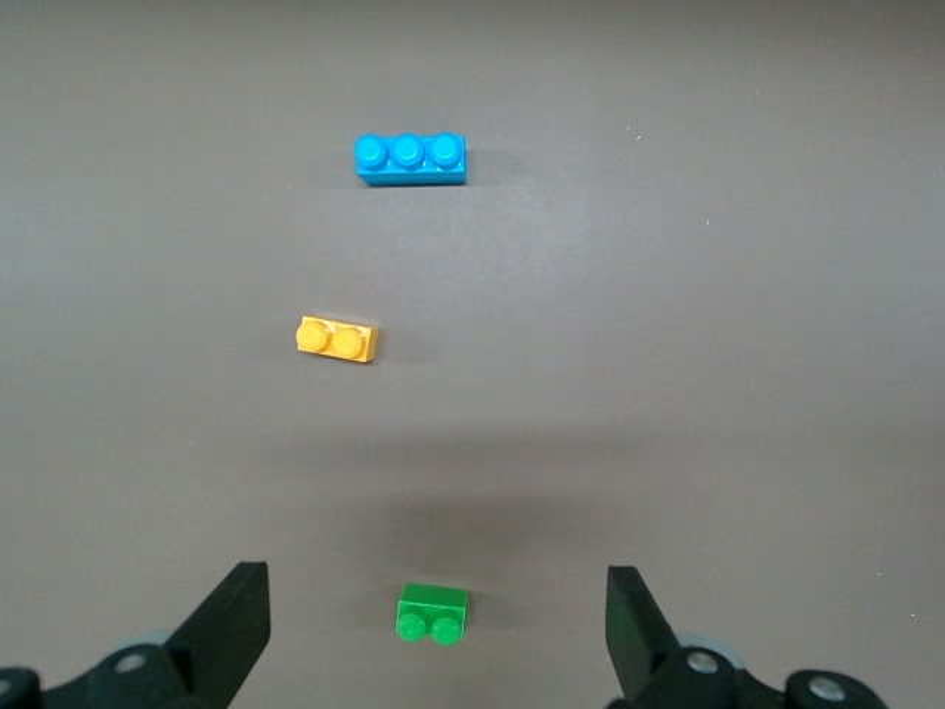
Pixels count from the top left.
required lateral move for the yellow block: left
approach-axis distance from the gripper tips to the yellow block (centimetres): 34.1
